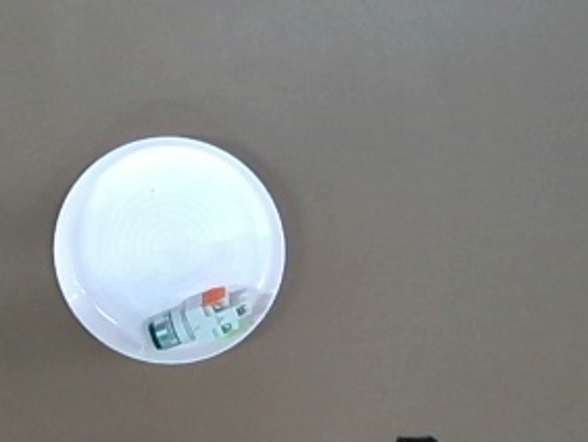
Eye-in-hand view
lens-to-spot at 434,349 distance ... 27 inches
the spot at 476,397 depth value ... 28 inches
the spot at 236,284 distance from viewpoint ... 26 inches
